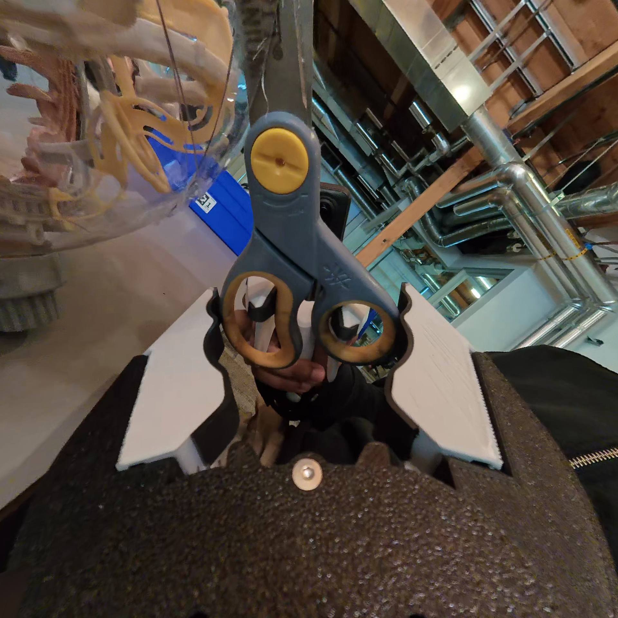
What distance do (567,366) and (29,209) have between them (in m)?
0.439

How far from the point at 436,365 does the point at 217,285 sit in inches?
11.31

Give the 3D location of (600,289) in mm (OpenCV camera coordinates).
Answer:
(2571, -172, 2287)

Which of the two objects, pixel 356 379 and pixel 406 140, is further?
pixel 406 140

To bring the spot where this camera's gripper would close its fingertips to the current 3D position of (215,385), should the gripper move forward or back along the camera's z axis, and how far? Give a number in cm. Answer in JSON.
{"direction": "back", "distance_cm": 7.8}

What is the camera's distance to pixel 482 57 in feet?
8.334

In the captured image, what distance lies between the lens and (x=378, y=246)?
2.955 m

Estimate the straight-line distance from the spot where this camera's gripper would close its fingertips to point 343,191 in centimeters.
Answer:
11.4

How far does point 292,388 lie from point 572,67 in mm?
3493

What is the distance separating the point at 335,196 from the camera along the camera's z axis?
223mm

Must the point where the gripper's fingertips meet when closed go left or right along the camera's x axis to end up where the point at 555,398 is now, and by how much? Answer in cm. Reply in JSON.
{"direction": "right", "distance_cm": 23.6}

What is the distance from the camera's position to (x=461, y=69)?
2.151 m

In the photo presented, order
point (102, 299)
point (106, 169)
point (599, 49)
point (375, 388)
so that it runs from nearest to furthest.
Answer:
point (106, 169) → point (102, 299) → point (375, 388) → point (599, 49)

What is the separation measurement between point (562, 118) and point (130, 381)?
3849 millimetres

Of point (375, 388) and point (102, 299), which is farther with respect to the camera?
point (375, 388)

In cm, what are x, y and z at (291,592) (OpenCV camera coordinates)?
(-0.3, 4.2, 3.8)

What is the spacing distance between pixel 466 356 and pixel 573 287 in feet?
11.410

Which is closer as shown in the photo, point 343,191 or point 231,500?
point 231,500

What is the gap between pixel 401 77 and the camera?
315.4cm

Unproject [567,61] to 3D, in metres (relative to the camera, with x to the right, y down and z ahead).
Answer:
(2.082, -1.994, 2.087)

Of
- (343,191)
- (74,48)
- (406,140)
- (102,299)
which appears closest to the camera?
(74,48)

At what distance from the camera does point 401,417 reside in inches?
2.65

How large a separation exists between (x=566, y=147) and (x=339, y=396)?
386.5 centimetres

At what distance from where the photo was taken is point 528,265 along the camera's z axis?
280.6 centimetres

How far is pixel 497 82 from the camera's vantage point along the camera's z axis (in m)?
2.175

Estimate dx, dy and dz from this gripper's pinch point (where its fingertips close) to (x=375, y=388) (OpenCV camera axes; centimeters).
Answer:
(9.2, 12.5, 20.9)

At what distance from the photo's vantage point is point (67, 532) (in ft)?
0.155
